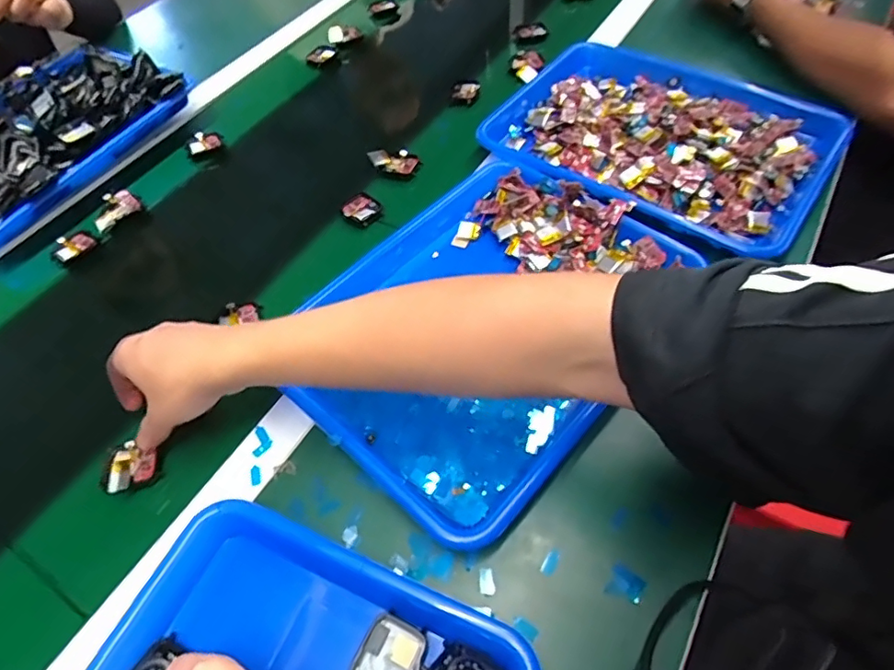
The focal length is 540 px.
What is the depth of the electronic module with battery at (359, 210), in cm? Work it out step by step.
Opposite edges: (348, 222), (373, 197)
True span ≈ 3.8 cm
Span in the image = √((373 − 348)² + (222 − 197)²) = 35 px
Depth = focal length × true span ÷ span in the image = 540 × 3.8 ÷ 35 = 58.6 cm
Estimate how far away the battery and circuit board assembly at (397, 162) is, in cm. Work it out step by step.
Opposite edges: (370, 162), (421, 162)
True span ≈ 5.9 cm
Span in the image = 421 − 370 = 51 px
Depth = focal length × true span ÷ span in the image = 540 × 5.9 ÷ 51 = 62.5 cm
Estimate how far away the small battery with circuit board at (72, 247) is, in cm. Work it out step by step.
Opposite edges: (52, 258), (92, 234)
True span ≈ 5.1 cm
Span in the image = √((92 − 52)² + (258 − 234)²) = 47 px
Depth = focal length × true span ÷ span in the image = 540 × 5.1 ÷ 47 = 58.6 cm
